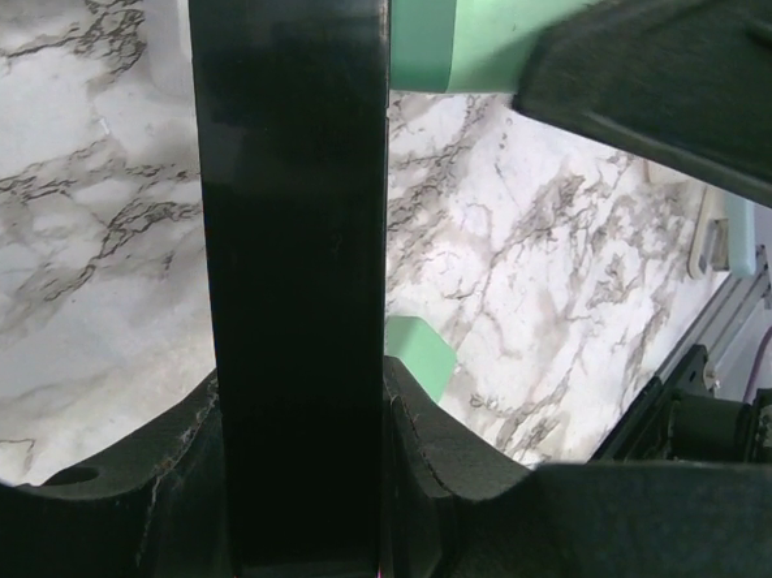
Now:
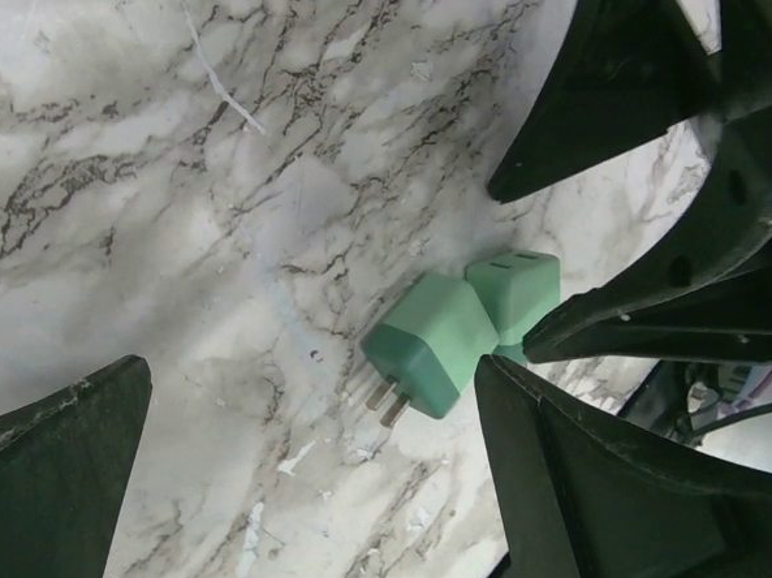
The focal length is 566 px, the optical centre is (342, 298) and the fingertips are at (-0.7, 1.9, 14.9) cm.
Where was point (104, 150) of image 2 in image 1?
[175, 199]
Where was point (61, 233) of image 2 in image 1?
[139, 249]
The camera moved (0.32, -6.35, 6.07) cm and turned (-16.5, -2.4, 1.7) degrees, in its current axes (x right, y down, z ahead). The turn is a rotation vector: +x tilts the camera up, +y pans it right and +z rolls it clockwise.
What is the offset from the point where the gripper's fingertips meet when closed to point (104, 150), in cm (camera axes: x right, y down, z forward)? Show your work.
Match in image 1: (175, 199)
Lens distortion: small
With the camera's turn undone = (175, 199) rotated by (16.5, 2.4, -1.7) degrees = (180, 25)
Parallax in y = 25 - 150 = -125 px
Pixels from centre = 25 - 298 = -273 px
Depth = (focal length * move down - pixels from centre * move ahead) / parallax = (566 * (-6.35) - (-273) * 6.07) / (-125) = (-3594.1 - (-1657.11)) / (-125) = -1936.99 / (-125) = 15.5 cm
Right of the camera = (x - centre x) * depth / focal length = (104 - 342) * 15.5 / 566 = -6.5 cm
Down from the camera = (y - centre y) * depth / focal length = (150 - 298) * 15.5 / 566 = -4.1 cm
From the fingertips = (right, down, depth) - fingertips = (-6.5, -4.1, 15.5) - (-0.7, 1.9, 14.9) = (-5.8, -6.0, 0.6) cm
Between the fingers? no
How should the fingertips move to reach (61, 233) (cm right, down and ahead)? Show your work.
Match in image 1: (139, 249)
Lens distortion: small
With the camera's turn undone = (139, 249) rotated by (16.5, 2.4, -1.7) degrees = (149, 84)
Parallax in y = 84 - 233 = -149 px
Pixels from centre = 84 - 298 = -214 px
Depth = (focal length * move down - pixels from centre * move ahead) / parallax = (566 * (-6.35) - (-214) * 6.07) / (-149) = (-3594.1 - (-1298.98)) / (-149) = -2295.12 / (-149) = 15.4 cm
Right of the camera = (x - centre x) * depth / focal length = (61 - 342) * 15.4 / 566 = -7.6 cm
Down from the camera = (y - centre y) * depth / focal length = (233 - 298) * 15.4 / 566 = -1.8 cm
From the fingertips = (right, down, depth) - fingertips = (-7.6, -1.8, 15.4) - (-0.7, 1.9, 14.9) = (-6.9, -3.7, 0.5) cm
Between the fingers? no
